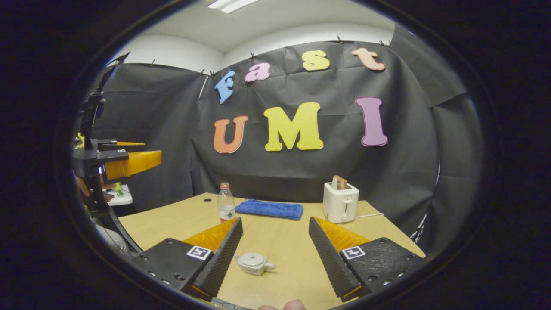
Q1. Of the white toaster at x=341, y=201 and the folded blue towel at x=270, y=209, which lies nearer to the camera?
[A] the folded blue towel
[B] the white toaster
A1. B

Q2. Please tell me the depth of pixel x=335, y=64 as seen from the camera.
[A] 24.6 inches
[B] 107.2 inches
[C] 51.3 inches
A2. A

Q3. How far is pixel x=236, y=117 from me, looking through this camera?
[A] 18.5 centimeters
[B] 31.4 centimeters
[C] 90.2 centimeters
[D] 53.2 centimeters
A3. C

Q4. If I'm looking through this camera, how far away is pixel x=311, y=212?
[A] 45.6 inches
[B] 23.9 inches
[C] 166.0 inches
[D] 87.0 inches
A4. B

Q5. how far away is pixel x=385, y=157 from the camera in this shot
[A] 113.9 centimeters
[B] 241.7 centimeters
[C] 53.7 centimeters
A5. C

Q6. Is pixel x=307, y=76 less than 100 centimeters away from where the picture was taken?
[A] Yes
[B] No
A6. A

